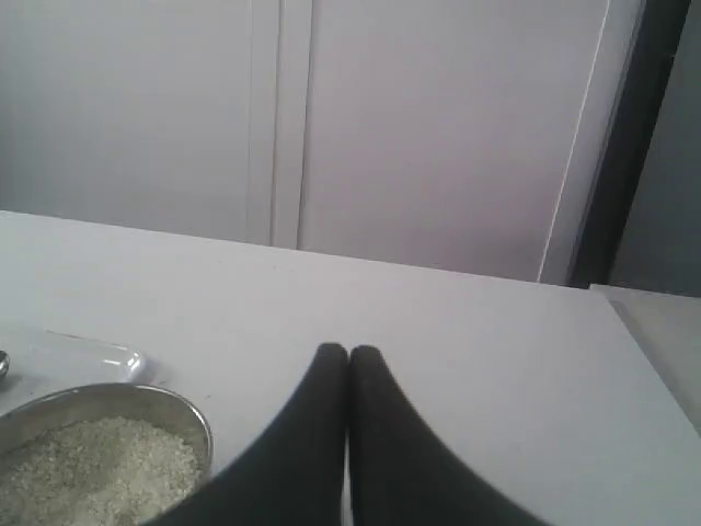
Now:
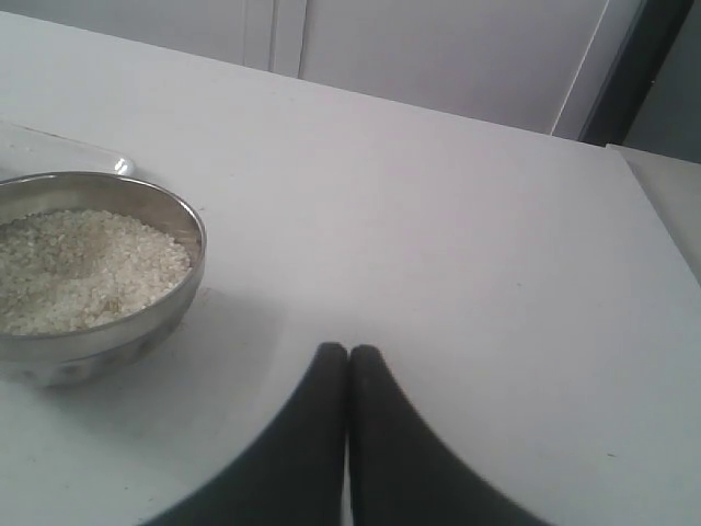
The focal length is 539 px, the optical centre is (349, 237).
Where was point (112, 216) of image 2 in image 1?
[126, 422]
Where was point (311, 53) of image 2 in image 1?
[307, 219]
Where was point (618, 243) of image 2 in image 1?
[612, 390]
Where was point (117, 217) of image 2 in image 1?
[131, 423]
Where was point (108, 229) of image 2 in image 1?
[123, 437]
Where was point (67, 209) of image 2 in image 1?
[85, 420]
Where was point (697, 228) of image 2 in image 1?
[689, 364]
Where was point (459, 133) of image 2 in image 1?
[448, 288]
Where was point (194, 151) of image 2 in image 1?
[201, 336]
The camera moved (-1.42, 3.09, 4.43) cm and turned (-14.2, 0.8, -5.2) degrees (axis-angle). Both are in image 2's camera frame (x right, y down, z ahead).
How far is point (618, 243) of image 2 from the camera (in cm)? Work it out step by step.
Same point in image 1: (612, 390)
Lens distortion: small
With the camera's turn undone = (612, 390) rotated by (14.2, -0.8, 5.2) degrees = (584, 274)
Shift in x = 584 - 618 = -34 px
Pixels from centre = 584 - 349 = 235 px
Depth = (focal length · move right - pixels from centre · move ahead) / shift = (539 · (-1.42) - 235 · 4.43) / (-34) = (-765.38 - 1041.05) / (-34) = -1806.43 / (-34) = 53.1 cm
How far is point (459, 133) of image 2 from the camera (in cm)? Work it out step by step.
Same point in image 1: (448, 288)
Lens distortion: small
With the camera's turn undone = (448, 288) rotated by (14.2, -0.8, 5.2) degrees = (442, 162)
Shift in y = 162 - 133 = 29 px
Pixels from centre = 162 - 237 = -75 px
Depth = (focal length · move down - pixels from centre · move ahead) / shift = (539 · 3.09 - (-75) · 4.43) / 29 = (1665.51 - (-332.25)) / 29 = 1997.76 / 29 = 68.9 cm
